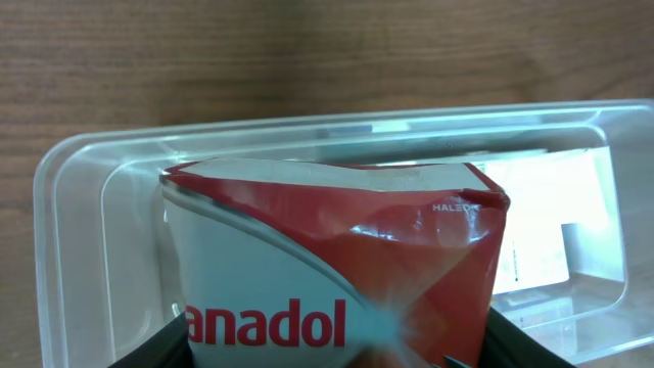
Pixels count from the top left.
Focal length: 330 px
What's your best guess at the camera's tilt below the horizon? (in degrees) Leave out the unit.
78
